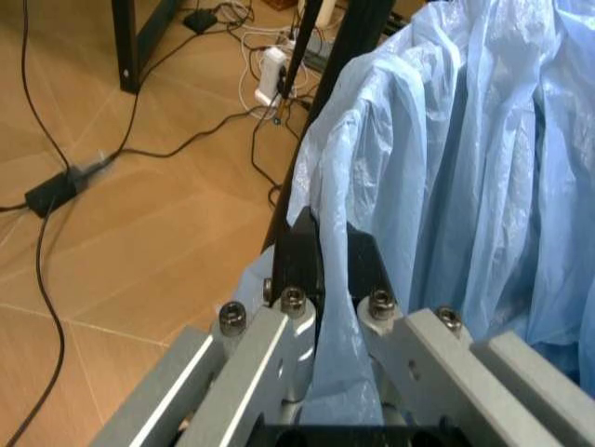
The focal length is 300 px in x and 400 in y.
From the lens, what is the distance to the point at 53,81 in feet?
3.198

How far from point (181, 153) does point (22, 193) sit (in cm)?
40.9

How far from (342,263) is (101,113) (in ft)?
3.684

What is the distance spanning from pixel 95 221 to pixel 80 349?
10.38 inches

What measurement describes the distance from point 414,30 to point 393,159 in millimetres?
54

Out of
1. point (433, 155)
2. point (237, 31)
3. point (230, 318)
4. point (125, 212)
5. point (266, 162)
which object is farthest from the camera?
point (237, 31)

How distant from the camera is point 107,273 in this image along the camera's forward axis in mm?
715

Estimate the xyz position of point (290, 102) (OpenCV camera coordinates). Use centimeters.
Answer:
(-3.2, -40.1, 130.2)

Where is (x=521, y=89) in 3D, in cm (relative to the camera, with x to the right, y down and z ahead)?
(10.7, -4.9, 14.3)

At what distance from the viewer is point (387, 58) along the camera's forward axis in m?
0.128

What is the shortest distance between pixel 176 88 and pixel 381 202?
1183mm

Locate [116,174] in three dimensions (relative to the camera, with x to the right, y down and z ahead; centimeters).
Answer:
(-52.7, -11.2, 86.4)

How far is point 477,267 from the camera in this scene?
0.506ft

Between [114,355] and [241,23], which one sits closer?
[114,355]

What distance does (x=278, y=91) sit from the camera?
47.91 inches

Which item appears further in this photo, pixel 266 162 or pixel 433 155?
pixel 266 162

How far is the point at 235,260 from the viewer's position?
837 mm

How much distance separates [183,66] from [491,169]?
4.265 feet

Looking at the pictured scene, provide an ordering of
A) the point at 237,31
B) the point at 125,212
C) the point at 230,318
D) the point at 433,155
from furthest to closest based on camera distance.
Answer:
the point at 237,31 > the point at 125,212 > the point at 433,155 > the point at 230,318

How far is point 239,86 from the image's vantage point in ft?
4.136

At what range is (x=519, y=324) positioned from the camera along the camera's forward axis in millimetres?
159

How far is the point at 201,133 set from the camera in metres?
1.050

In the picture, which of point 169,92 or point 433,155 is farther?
point 169,92
